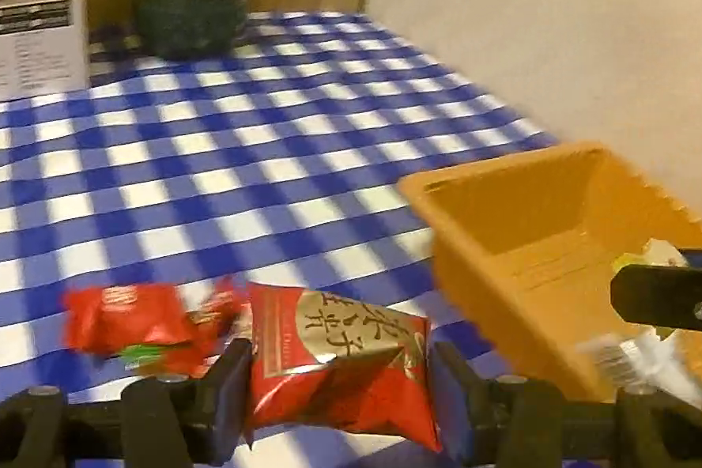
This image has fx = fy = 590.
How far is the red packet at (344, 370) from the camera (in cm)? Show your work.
Actual span ≈ 3.3 cm
Opposite edges: (340, 429), (351, 299)
Span in the image = sqrt((351 - 340)^2 + (429 - 299)^2) = 130 px
Distance = focal length * actual span / span in the image = 590 * 3.3 / 130 = 15.0 cm
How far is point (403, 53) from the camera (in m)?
0.711
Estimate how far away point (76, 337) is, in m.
0.269
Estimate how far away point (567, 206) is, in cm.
44.0
